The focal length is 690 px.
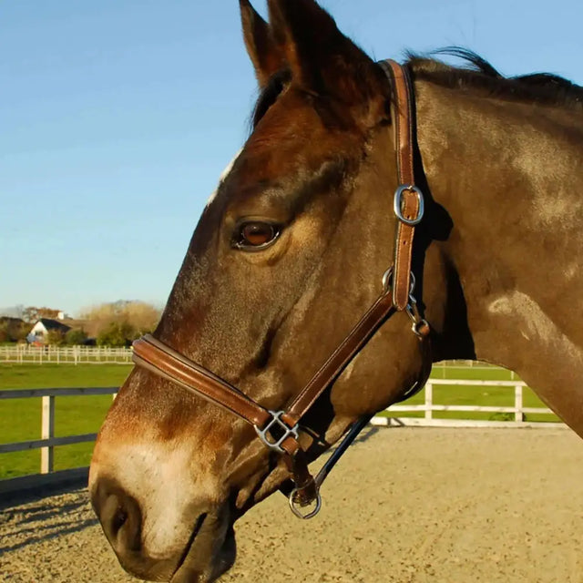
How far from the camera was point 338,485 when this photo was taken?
9594 mm

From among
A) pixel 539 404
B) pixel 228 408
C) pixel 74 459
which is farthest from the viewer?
pixel 539 404

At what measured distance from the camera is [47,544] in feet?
22.6

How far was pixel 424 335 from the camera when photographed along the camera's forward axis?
1.85m

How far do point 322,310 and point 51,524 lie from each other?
6.82 metres

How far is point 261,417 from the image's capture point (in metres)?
1.82

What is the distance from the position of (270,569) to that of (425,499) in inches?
130

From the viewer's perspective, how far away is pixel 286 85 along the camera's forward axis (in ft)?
6.70

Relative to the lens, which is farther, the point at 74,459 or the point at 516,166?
the point at 74,459

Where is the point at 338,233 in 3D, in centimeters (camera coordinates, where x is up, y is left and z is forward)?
(16, -13, 188)

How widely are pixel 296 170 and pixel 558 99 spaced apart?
870 mm

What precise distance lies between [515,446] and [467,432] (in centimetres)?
236

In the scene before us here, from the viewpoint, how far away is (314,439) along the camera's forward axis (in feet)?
6.27

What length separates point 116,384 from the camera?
29.6 meters

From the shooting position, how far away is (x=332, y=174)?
1.89 meters

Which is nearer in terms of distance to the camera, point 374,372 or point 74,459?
point 374,372

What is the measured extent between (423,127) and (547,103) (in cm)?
44

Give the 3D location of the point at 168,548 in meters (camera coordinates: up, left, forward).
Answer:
(-0.66, 0.31, 1.77)

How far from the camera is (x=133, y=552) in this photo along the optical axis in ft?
5.82

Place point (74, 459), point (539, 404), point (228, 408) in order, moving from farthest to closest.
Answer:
point (539, 404) > point (74, 459) > point (228, 408)

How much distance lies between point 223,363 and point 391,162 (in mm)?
720

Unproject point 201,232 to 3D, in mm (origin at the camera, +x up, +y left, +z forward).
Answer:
(163, 249, 1906)
